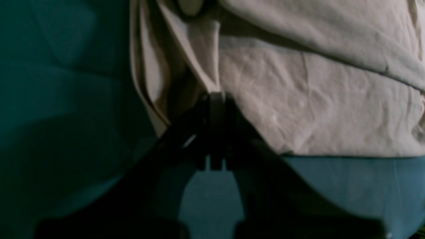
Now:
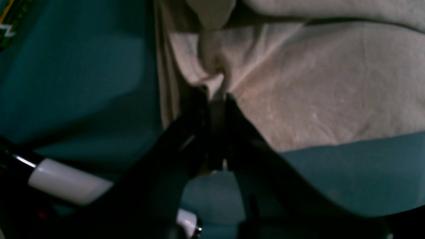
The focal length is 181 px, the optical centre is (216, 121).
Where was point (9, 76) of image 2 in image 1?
out of view
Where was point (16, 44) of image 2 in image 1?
out of view
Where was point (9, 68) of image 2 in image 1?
out of view
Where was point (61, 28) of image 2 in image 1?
out of view
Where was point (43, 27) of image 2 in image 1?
out of view
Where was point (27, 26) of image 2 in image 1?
out of view
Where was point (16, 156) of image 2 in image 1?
out of view
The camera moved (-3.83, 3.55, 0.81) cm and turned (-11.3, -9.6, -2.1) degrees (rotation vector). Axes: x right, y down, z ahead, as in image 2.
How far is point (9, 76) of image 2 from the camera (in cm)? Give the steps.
Same point in image 1: out of view, so can't triangulate
Estimated depth ~ 9.5 cm
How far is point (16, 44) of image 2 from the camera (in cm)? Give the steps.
Same point in image 1: out of view, so can't triangulate
Estimated depth ~ 9.3 cm
